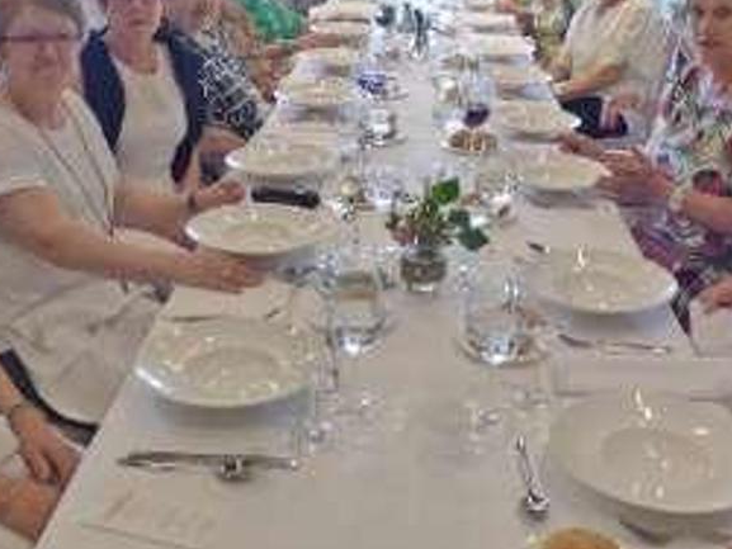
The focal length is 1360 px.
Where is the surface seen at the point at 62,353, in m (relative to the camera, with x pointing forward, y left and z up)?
(2.27, 0.49, -0.13)

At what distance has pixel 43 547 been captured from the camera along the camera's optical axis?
4.36 feet

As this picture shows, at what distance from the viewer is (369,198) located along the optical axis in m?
2.61

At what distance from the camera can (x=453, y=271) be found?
2158 mm

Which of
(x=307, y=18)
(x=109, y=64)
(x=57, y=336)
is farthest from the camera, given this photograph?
(x=307, y=18)

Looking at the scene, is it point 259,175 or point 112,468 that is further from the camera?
point 259,175

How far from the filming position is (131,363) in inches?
80.2

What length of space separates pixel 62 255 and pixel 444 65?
222 centimetres

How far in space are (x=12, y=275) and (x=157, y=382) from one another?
0.74 metres

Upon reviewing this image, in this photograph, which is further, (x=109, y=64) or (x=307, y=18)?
(x=307, y=18)

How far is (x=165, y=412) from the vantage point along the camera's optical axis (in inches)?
63.9

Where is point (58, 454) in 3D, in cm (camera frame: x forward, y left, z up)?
(193, 43, -25)

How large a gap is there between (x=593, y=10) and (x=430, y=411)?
348cm

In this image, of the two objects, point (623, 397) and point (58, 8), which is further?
point (58, 8)

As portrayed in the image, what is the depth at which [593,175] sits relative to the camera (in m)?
2.74

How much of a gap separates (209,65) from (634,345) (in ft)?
6.61

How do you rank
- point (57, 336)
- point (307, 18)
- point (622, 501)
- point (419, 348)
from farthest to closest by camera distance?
point (307, 18), point (57, 336), point (419, 348), point (622, 501)

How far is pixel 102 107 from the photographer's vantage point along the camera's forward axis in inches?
115

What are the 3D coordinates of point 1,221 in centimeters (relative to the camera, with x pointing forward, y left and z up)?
(224, 59, 9)

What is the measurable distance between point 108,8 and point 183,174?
0.50 m

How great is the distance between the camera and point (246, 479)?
1.46 m

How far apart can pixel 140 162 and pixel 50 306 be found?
75 centimetres

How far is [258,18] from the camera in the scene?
4976 millimetres
